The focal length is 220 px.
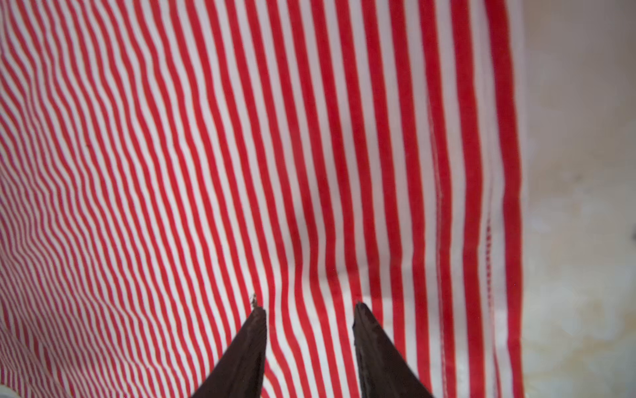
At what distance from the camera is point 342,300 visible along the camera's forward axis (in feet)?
0.37

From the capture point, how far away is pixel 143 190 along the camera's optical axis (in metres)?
0.13

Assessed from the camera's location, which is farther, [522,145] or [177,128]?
[177,128]

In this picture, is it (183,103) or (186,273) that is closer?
(183,103)

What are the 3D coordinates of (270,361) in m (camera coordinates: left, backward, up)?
(0.023, -0.134, -0.096)

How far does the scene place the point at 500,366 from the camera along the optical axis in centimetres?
9.7

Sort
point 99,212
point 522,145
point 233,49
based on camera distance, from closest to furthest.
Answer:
1. point 522,145
2. point 233,49
3. point 99,212

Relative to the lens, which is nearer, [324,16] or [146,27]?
[324,16]

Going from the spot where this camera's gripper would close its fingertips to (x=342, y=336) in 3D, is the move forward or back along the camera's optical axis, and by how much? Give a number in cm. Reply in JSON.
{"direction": "forward", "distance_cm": 2.2}

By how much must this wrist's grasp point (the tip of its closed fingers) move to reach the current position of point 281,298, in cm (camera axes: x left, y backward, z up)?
(1.5, -2.8, -0.5)

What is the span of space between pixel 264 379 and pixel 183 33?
18.5cm

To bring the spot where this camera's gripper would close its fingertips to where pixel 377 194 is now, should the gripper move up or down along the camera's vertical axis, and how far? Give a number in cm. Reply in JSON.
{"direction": "up", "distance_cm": 4.9}

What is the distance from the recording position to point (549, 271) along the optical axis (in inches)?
3.34

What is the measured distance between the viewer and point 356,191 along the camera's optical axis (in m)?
0.10

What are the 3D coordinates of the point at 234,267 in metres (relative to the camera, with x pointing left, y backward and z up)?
(0.043, -0.127, -0.041)

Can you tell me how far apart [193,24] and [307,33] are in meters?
0.06

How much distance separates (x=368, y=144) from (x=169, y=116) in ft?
0.34

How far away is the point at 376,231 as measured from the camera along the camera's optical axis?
100mm

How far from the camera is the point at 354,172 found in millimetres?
97

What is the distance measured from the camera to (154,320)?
15.7 centimetres

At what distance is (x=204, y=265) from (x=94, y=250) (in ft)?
0.31

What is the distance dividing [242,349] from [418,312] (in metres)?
0.08

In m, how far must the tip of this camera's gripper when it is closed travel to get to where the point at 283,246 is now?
0.03

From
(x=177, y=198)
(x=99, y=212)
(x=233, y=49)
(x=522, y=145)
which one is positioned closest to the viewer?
(x=522, y=145)

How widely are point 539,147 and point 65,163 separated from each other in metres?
0.26

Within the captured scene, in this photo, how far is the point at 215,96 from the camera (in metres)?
0.11

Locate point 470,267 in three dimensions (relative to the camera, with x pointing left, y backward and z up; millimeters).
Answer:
(-66, -92, -30)
